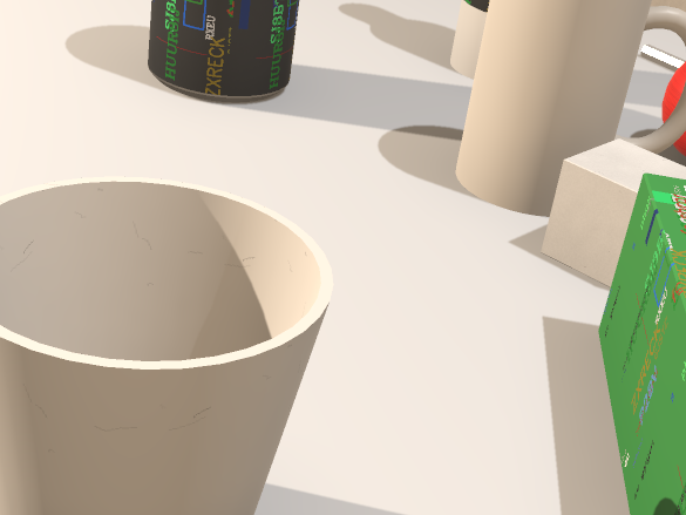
whether the mug at <563, 68> is farther from the viewer than the cup at <117, 436>
Return a boolean.

True

whether point <555, 147> is farther from the viewer than point <131, 178>
Return a boolean.

True

whether point <183, 194> is farther from the viewer than point <130, 161>
Return a boolean.

False

Quick one: depth of point <178, 323>? Round it.

33 cm

Where along the depth axis is point <339, 467>, counting from the camera? Round it.

36 cm

What's the distance from my viewpoint to point <646, 473>? Round it.

35 cm

What's the distance between point <130, 161> and the cup at <117, 436>? Round it.

29 cm

